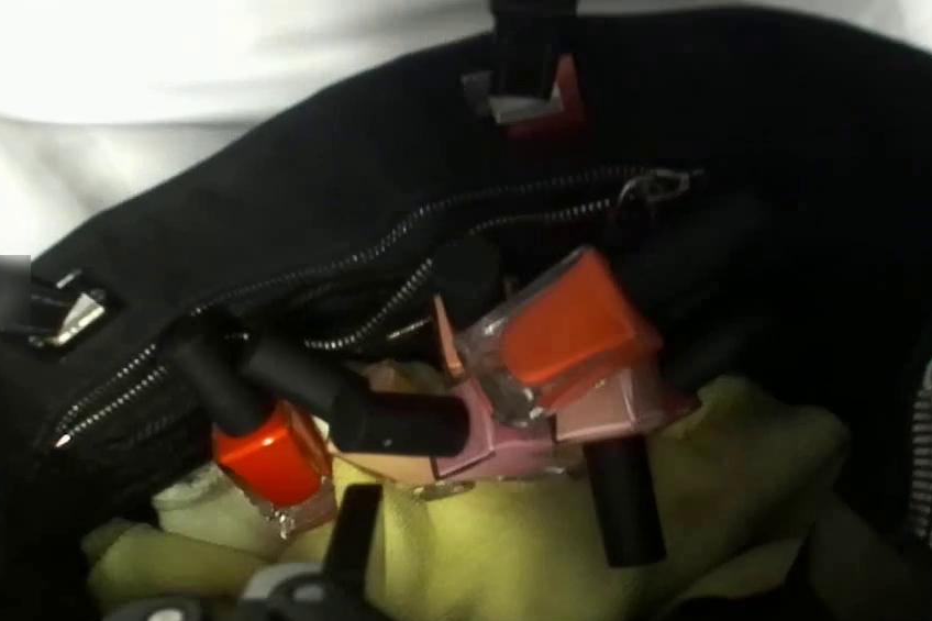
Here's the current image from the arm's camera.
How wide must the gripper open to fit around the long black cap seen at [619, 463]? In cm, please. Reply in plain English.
The real width of the long black cap seen at [619, 463] is roughly 1.7cm.

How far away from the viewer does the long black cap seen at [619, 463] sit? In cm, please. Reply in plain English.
In this image, the depth of the long black cap seen at [619, 463] is roughly 21.5cm.

